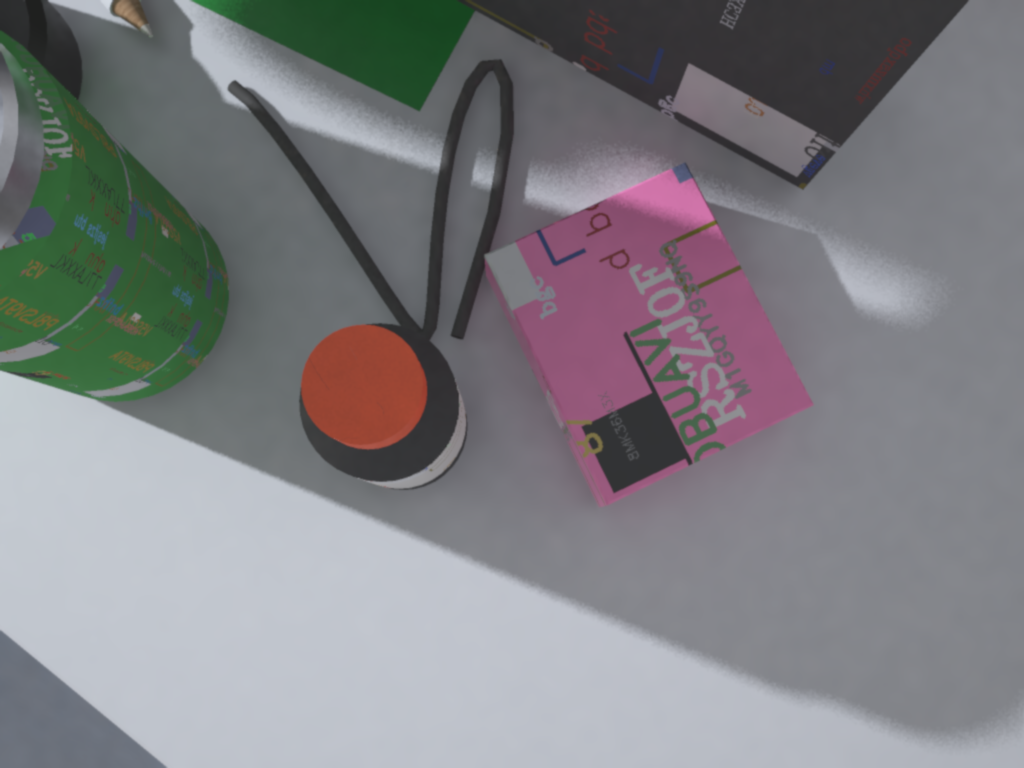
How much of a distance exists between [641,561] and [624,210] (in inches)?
4.69

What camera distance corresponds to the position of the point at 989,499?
33.2 cm

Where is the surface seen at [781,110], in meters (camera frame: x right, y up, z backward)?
(0.087, 0.088, -0.307)

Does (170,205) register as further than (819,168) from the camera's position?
No

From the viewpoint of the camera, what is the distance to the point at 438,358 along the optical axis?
0.264m

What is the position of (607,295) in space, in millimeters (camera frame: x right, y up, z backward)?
(31, 29, -313)

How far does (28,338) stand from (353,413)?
0.083m

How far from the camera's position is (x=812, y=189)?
1.143 ft

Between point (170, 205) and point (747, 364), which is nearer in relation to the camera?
point (170, 205)

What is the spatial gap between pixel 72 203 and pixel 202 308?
9.6cm

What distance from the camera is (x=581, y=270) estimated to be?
0.314 m

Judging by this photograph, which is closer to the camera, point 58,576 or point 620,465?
point 620,465

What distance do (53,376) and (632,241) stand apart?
7.18 inches

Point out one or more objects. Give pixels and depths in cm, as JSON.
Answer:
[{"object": "box", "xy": [644, 334], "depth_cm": 31.1}]

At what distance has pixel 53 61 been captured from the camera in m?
0.327

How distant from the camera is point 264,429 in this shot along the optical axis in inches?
13.16

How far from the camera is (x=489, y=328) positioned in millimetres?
340

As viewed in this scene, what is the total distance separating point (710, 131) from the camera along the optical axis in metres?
0.344
